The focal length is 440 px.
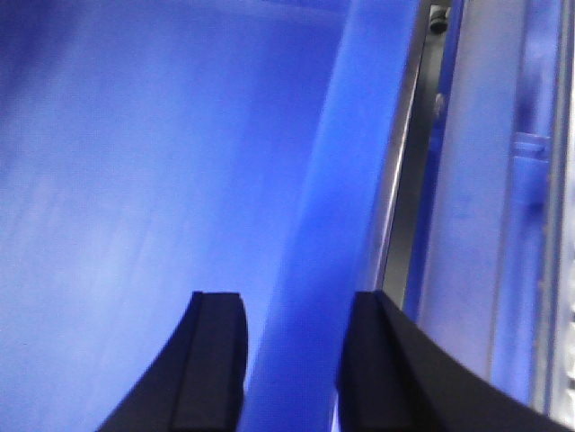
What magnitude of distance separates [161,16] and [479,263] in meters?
0.257

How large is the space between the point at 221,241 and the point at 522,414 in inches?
7.79

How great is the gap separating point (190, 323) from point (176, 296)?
0.154 m

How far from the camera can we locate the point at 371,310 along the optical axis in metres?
0.103

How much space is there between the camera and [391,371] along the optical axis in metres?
0.085

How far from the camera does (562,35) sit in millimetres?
282

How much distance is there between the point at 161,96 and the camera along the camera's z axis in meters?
0.278

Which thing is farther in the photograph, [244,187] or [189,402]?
[244,187]

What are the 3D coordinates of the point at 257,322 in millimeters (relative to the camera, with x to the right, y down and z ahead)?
(-18, 78, 280)

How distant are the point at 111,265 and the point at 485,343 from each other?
0.197m

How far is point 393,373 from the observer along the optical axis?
8.5 centimetres

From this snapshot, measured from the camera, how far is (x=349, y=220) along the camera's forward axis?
0.415 ft

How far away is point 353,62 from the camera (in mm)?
155

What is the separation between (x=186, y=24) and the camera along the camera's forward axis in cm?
30.6

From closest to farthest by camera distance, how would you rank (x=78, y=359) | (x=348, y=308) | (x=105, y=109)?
(x=348, y=308)
(x=78, y=359)
(x=105, y=109)

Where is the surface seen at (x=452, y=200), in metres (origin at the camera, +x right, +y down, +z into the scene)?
(0.090, 0.001, 0.241)

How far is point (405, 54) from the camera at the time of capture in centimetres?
15.7

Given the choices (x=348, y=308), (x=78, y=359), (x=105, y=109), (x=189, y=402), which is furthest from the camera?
(x=105, y=109)

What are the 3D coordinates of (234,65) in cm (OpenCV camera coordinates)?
(-3.4, -8.6, 28.6)

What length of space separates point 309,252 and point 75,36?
271 mm

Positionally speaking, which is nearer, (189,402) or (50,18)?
(189,402)

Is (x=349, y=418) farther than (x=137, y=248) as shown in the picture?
No

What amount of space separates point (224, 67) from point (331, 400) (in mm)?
232
